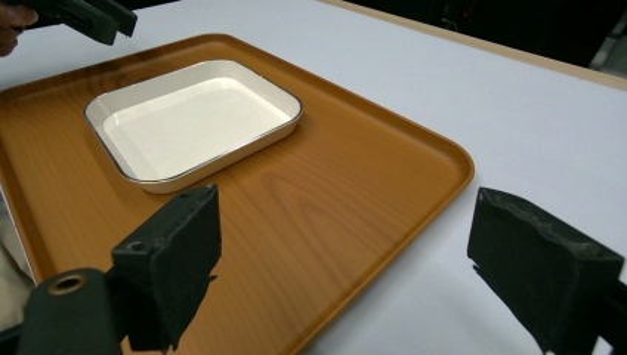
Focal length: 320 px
In the real scene, the spot at (161,65) and the dish located at (192,123) are separated by 140 mm, point to point.
The scene depth at the dish located at (192,123) is 292 mm.
Of the spot at (368,337) and the spot at (358,96), the one in front from the camera's view is the spot at (368,337).
The range from the camera to the spot at (235,278) is 185 mm.
Out of the spot at (161,65) and the spot at (497,317), the one further from the camera is the spot at (161,65).
Along the camera's viewing axis, the spot at (383,235) is 204 mm out.
